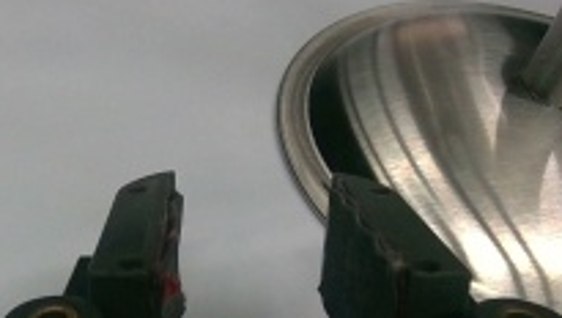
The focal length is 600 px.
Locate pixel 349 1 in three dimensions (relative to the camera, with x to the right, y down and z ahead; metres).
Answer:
(0.025, -0.060, 0.238)

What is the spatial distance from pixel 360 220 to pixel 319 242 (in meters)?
0.06

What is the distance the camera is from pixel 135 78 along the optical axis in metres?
0.19

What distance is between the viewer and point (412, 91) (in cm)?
19.4

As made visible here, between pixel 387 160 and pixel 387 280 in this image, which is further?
pixel 387 160

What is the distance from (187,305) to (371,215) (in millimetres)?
60

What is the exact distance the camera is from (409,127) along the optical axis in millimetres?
182

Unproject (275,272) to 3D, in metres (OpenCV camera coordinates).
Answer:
(-0.002, 0.027, 0.143)

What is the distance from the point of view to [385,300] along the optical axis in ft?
0.26

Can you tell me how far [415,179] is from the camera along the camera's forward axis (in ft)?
0.55

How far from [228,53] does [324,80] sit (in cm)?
3.5

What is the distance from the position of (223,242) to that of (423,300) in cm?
7.8

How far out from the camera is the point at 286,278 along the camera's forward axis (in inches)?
5.59

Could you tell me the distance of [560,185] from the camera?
6.71 inches

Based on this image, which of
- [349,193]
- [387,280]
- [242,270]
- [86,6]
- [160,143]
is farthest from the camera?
[86,6]

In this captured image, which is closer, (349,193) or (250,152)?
(349,193)

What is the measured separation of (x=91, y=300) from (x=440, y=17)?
18.5 centimetres

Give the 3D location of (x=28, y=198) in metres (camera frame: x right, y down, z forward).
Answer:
(-0.066, 0.010, 0.148)

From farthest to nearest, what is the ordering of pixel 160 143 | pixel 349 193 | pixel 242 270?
pixel 160 143 → pixel 242 270 → pixel 349 193

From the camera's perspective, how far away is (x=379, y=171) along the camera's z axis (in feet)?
0.56

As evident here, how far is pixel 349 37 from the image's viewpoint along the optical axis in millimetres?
212

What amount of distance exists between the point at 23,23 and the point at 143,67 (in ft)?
0.16
